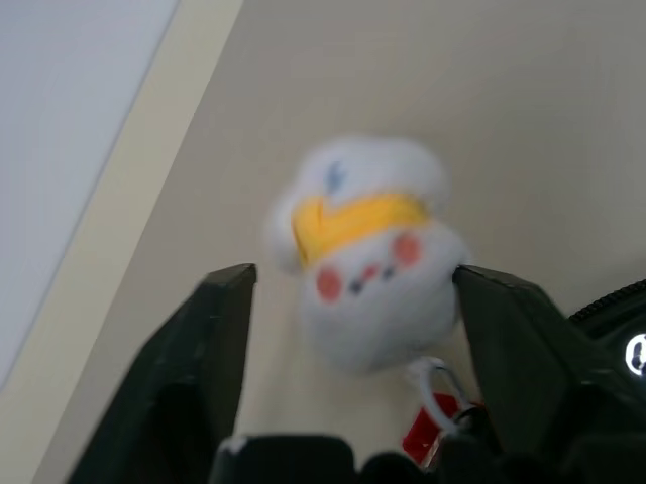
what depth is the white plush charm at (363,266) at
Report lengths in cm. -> Looks like 9.5 centimeters.
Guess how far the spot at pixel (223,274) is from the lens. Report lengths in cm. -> Looks like 9.7 centimeters.
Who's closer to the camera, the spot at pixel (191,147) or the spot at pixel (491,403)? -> That would be the spot at pixel (491,403).
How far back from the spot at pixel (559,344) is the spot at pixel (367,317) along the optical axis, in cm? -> 2.9 centimeters, approximately.
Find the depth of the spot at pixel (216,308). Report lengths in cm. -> Depth: 7.5 centimeters.
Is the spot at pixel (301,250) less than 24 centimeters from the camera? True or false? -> True.
